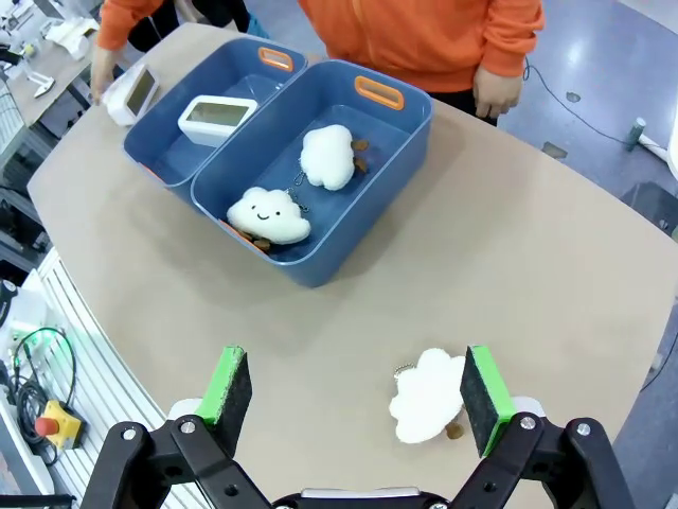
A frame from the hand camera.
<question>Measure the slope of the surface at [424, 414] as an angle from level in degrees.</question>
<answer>10</answer>
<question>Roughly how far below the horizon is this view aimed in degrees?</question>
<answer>64</answer>
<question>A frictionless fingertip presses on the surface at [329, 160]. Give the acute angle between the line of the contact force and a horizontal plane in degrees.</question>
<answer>83</answer>
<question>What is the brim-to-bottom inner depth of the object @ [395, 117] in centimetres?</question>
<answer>8.7</answer>
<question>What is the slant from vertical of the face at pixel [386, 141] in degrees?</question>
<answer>85</answer>
